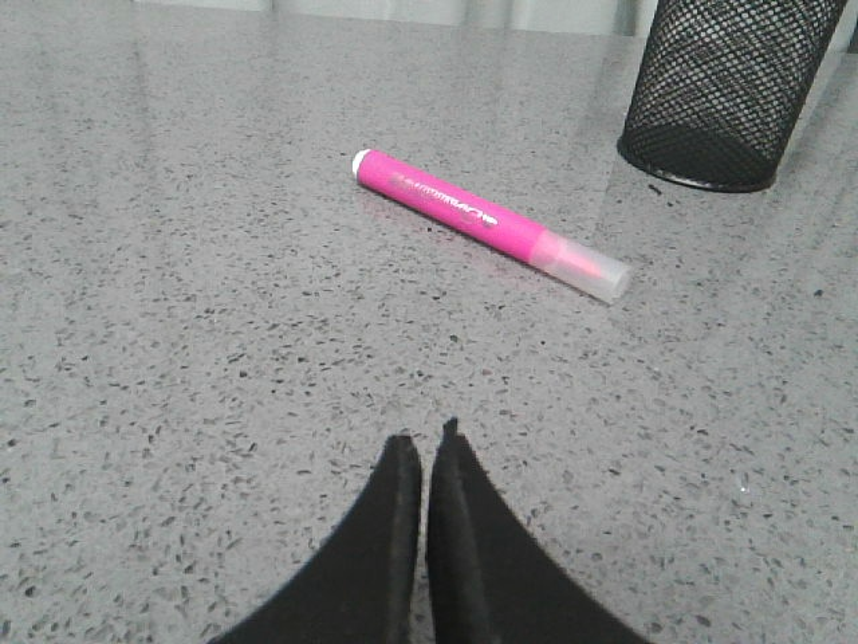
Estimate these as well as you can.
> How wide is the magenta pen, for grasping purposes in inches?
Side to side, the width of the magenta pen is about 0.6 in.
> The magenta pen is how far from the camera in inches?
Looking through the camera, the magenta pen is about 10.3 in away.
